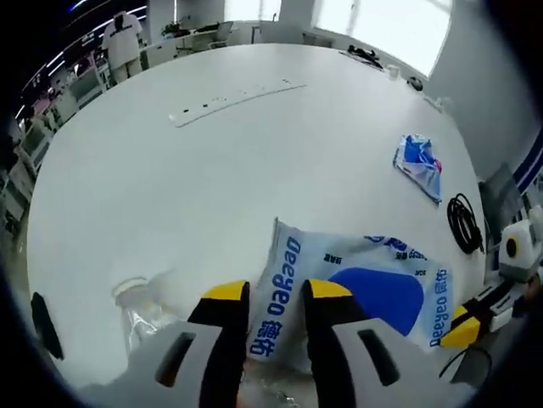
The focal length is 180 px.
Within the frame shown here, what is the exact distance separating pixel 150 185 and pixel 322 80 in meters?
0.46

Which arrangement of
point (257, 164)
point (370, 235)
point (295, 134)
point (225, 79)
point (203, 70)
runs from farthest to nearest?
1. point (203, 70)
2. point (225, 79)
3. point (295, 134)
4. point (257, 164)
5. point (370, 235)

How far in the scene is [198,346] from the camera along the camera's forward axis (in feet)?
0.15

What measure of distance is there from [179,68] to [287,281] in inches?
25.15

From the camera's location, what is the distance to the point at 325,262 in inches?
5.14

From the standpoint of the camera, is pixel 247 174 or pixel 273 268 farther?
pixel 247 174

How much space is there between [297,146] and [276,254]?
0.474 ft

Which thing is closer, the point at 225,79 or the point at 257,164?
the point at 257,164

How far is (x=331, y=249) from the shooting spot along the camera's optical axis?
0.449 feet

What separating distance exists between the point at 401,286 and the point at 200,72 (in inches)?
22.62

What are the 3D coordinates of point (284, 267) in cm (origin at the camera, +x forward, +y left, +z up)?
(11.5, -0.5, -4.3)

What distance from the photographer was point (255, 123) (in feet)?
0.76

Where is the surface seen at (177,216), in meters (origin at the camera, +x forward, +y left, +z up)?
(0.146, 0.091, -0.013)

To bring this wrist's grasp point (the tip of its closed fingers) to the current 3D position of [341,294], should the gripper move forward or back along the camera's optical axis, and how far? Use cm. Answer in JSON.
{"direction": "back", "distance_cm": 3.6}

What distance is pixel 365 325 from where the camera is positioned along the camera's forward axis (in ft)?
0.18

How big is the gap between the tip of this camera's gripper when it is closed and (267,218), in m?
0.05

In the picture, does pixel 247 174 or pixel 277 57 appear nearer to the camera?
pixel 247 174

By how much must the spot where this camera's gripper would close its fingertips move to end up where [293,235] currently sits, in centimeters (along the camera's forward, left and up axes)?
(0.7, -1.5, 2.6)

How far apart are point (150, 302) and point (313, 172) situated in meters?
0.19

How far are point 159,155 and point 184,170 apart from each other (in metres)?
0.05

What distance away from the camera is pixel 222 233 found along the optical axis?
14.5 centimetres

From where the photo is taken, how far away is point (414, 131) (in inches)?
12.88

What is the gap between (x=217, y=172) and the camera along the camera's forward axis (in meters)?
0.18

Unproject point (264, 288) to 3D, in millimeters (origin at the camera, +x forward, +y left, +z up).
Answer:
(105, 8, -55)

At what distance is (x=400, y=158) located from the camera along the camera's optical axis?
0.776 ft

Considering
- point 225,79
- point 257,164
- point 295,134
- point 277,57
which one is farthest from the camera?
point 277,57

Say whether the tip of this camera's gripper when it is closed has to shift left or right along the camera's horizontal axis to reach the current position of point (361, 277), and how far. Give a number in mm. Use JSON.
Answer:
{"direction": "right", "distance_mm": 71}
